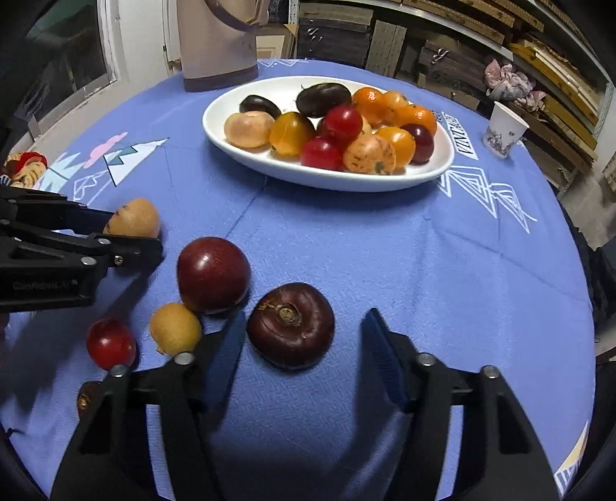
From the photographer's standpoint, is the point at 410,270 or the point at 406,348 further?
the point at 410,270

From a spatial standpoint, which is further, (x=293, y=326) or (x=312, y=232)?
(x=312, y=232)

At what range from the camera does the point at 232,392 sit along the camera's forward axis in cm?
10.2

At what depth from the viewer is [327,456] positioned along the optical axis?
0.09 metres

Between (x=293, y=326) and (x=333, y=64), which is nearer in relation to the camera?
(x=293, y=326)

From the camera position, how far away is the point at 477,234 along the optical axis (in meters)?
0.17

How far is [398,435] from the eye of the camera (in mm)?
90

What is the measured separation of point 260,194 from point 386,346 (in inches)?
5.49

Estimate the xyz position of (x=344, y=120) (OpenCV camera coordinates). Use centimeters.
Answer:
(2.7, -9.1, 14.1)

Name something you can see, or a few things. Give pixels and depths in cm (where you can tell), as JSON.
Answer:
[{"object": "flattened dark maroon fruit", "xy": [291, 326], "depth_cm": 10.5}, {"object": "beige thermos jug", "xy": [218, 42]}, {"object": "small red tomato", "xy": [111, 344], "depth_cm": 8.5}, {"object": "paper cup", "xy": [505, 130]}]

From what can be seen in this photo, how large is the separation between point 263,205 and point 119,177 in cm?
18.3

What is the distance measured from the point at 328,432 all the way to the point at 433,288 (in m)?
0.11

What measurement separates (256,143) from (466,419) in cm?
21.9

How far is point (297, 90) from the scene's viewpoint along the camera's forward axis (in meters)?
0.28

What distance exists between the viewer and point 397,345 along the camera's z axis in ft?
0.27

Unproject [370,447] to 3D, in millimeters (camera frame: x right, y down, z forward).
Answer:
(34, 99, 87)

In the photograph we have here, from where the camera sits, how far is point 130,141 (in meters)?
0.24

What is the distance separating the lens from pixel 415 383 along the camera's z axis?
64mm
